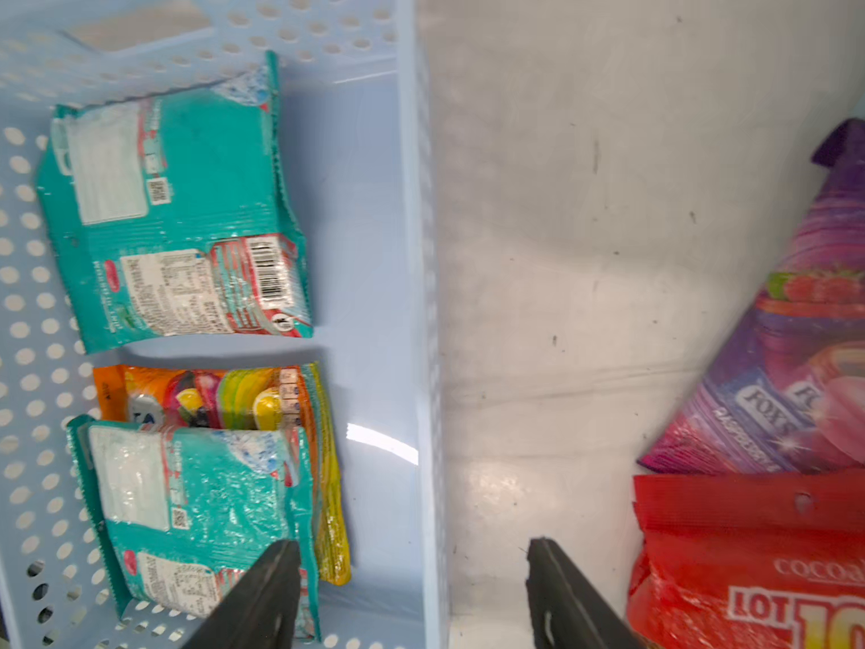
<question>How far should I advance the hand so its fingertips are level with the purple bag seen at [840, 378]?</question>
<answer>Around 0.074 m forward.</answer>
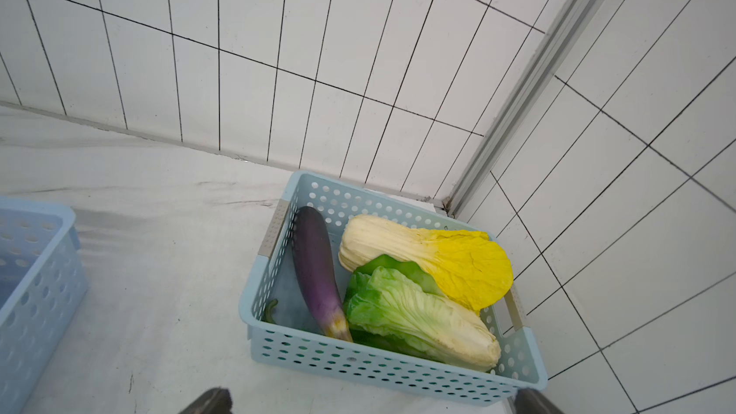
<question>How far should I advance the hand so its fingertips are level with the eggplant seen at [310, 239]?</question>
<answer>Around 0.244 m forward.</answer>
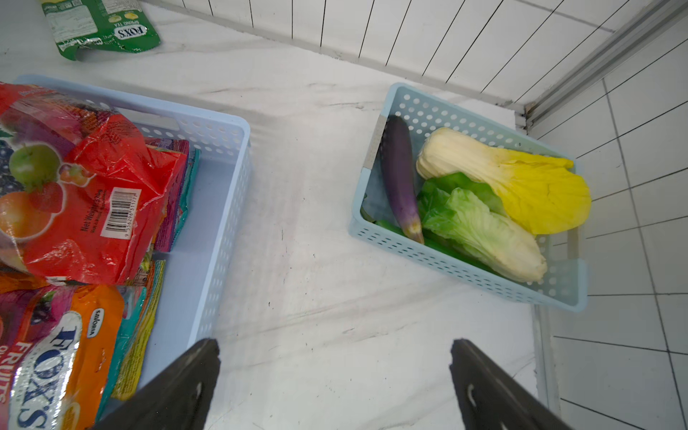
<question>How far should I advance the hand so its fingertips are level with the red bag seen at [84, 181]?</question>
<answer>Around 0.153 m forward.</answer>
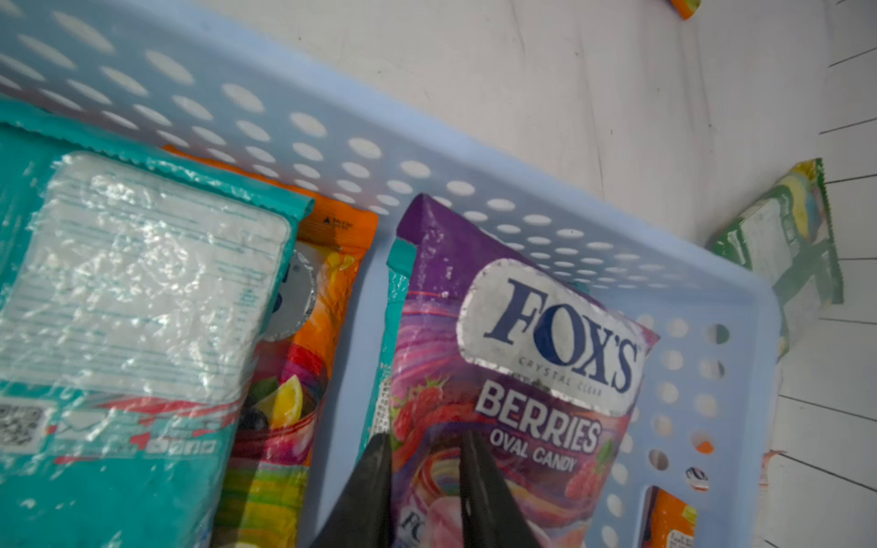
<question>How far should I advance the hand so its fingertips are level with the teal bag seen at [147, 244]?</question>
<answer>Around 0.019 m forward.</answer>
